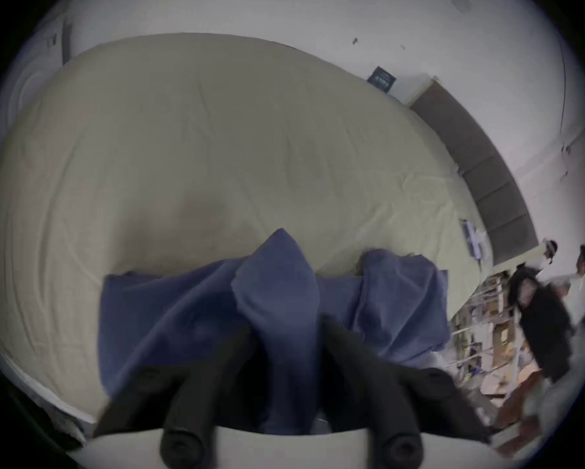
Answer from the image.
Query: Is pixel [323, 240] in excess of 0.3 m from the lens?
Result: no
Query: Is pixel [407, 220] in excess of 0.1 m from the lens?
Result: yes
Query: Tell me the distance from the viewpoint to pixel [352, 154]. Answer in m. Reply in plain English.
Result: Around 0.270 m.
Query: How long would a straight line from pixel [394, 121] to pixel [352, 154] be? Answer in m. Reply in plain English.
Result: Roughly 0.351 m.
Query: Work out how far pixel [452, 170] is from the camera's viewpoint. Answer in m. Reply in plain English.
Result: I'd say 0.509 m.
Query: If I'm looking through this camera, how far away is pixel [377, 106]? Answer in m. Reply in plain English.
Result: 0.448 m, roughly.
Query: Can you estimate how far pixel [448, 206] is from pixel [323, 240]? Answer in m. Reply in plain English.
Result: 0.432 m
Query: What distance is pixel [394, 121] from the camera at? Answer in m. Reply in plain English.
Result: I'd estimate 0.441 m.
